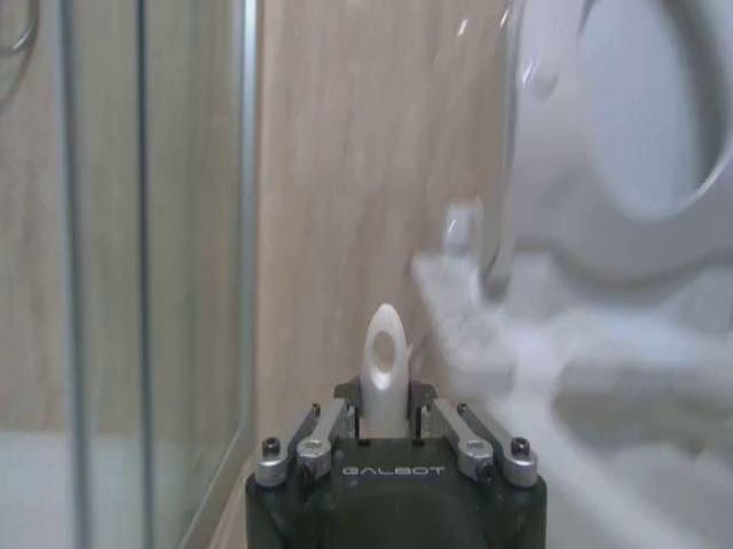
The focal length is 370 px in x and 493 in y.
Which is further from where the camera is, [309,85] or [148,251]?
[309,85]

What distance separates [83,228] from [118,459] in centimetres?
20.5

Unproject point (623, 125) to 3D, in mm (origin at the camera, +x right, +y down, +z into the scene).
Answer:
(375, -166, 532)

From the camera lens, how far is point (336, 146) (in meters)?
0.76

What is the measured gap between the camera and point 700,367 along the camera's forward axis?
0.46 m

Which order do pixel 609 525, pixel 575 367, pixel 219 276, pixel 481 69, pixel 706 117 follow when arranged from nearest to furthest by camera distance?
pixel 609 525 → pixel 575 367 → pixel 706 117 → pixel 219 276 → pixel 481 69

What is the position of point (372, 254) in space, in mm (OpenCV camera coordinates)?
(13, -36, 761)

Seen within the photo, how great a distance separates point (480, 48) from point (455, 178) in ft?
0.70

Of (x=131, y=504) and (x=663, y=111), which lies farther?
(x=663, y=111)

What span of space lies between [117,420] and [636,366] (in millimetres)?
618

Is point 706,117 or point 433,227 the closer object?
point 706,117

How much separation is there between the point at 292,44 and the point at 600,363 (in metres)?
0.68

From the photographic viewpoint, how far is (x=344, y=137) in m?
0.76

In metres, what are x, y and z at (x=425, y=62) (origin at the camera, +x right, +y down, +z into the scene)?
(0.122, -0.334, 0.762)

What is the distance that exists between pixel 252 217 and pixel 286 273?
109 millimetres

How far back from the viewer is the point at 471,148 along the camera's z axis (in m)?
0.78

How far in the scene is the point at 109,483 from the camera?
39.9cm

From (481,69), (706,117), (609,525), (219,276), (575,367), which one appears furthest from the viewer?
(481,69)

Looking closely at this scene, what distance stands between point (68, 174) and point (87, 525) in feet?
0.83

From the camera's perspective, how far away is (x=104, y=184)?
14.24 inches

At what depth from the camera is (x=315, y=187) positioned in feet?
2.48

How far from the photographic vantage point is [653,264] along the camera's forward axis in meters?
0.47

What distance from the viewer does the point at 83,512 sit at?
1.170 ft
